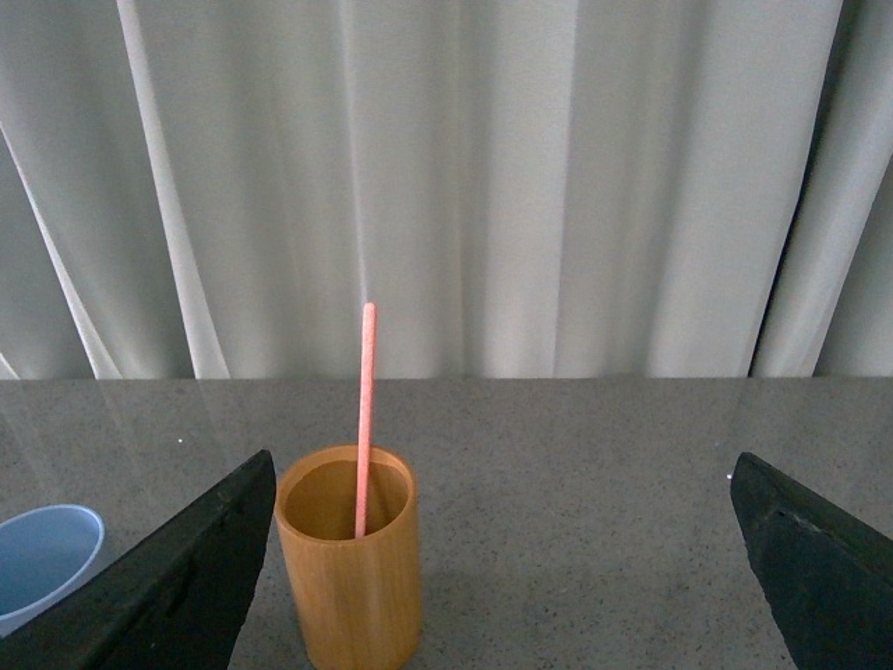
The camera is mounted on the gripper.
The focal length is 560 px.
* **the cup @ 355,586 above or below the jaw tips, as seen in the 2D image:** Below
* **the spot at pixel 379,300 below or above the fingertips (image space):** Above
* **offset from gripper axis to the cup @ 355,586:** Left by 2 inches; down by 8 inches
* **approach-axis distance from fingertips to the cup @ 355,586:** 5 inches
